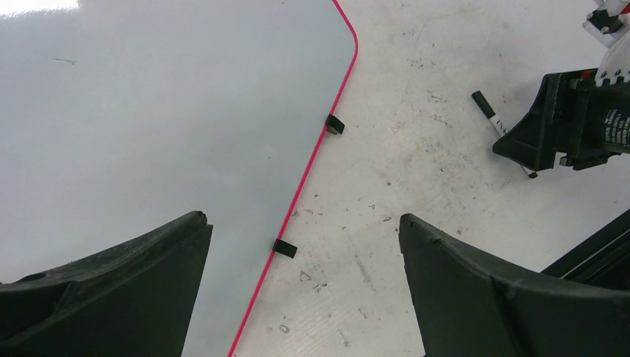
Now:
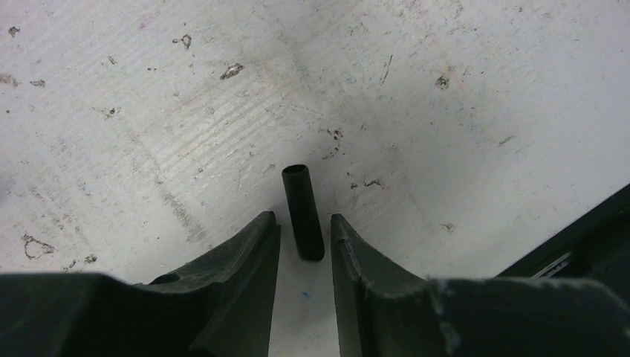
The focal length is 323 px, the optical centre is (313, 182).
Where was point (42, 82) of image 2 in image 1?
[321, 214]
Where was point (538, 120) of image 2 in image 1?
[493, 250]
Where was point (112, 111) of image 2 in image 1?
[344, 227]
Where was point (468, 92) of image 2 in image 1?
[468, 236]
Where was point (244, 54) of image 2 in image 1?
[392, 213]
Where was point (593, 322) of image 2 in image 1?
on the gripper
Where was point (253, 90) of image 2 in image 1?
[394, 226]
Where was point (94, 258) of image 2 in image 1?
[326, 284]
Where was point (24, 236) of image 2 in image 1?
[301, 271]
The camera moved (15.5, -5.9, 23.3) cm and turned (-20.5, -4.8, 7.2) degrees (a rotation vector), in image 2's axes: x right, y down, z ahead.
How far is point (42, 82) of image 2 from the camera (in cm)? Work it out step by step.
Match in image 1: (321, 214)
Lens distortion: small
Without the rotation = (321, 214) rotated by (20.5, 4.8, -7.2) degrees = (346, 93)
Shift in x = 346 - 42 = 304 px
Pixels from centre = 346 - 313 = 33 px
Depth = (focal length * move right - pixels from centre * move ahead) / shift = (323 * 15.5 - 33 * 23.3) / 304 = (5006.5 - 768.9) / 304 = 4237.6 / 304 = 13.9 cm
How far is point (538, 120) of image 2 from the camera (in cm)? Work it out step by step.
Match in image 1: (493, 250)
Lens distortion: small
Without the rotation = (493, 250) rotated by (20.5, 4.8, -7.2) degrees = (531, 108)
Shift in y = 108 - 120 = -12 px
Pixels from centre = 108 - 182 = -74 px
Depth = (focal length * move down - pixels from centre * move ahead) / shift = (323 * (-5.9) - (-74) * 23.3) / (-12) = (-1905.7 - (-1724.2)) / (-12) = -181.5 / (-12) = 15.1 cm
